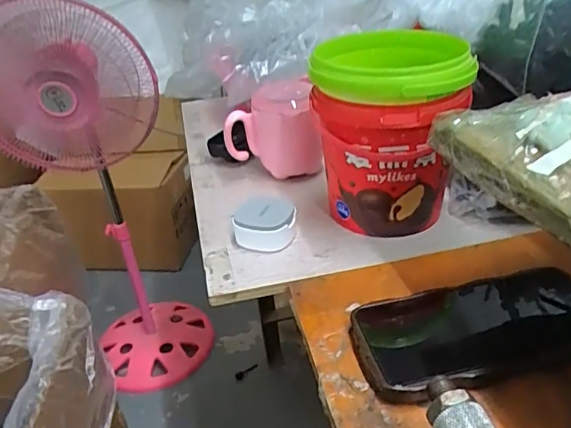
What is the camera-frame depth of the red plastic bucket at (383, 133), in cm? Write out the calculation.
Edges: (394, 29), (394, 236)
Physical span parallel to the image plane ≈ 18.4 cm
Apparent span = 236 - 29 = 207 px
Focal length ≈ 520 px
Distance = focal length · physical span / apparent span = 520 · 18.4 / 207 = 46.2 cm
